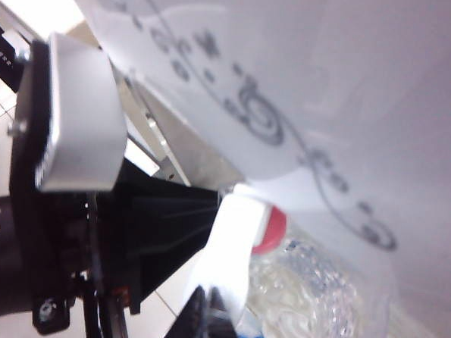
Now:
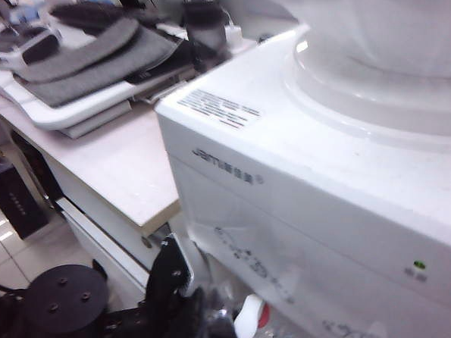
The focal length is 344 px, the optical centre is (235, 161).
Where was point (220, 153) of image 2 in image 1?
out of view
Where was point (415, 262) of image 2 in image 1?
out of view
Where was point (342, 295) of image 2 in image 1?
out of view
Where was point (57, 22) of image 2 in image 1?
out of view
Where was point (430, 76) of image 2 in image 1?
out of view
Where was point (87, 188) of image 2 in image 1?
out of view
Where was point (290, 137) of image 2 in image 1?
out of view
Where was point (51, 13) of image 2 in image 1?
out of view
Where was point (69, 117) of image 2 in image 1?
out of view
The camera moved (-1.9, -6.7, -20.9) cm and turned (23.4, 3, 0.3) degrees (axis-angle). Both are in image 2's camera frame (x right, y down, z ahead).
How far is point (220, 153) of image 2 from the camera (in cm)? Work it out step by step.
Match in image 1: out of view, so can't triangulate
Depth ≈ 23.0 cm
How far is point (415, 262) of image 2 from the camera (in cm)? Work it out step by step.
Match in image 1: out of view, so can't triangulate
Depth ≈ 16.2 cm
